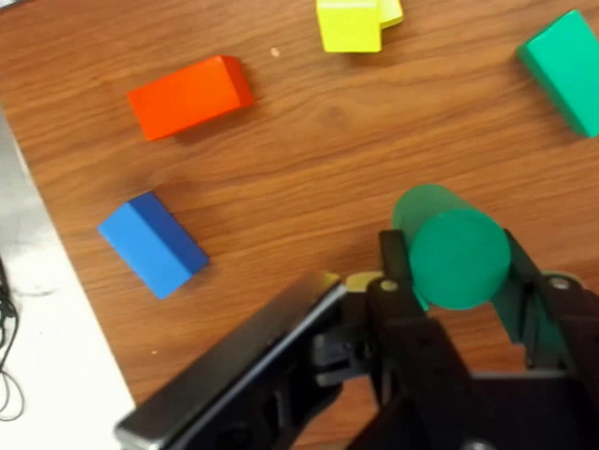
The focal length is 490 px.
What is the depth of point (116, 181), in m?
0.32
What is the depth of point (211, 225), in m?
0.32
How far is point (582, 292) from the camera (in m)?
0.12
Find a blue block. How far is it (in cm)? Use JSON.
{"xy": [152, 243], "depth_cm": 29.3}
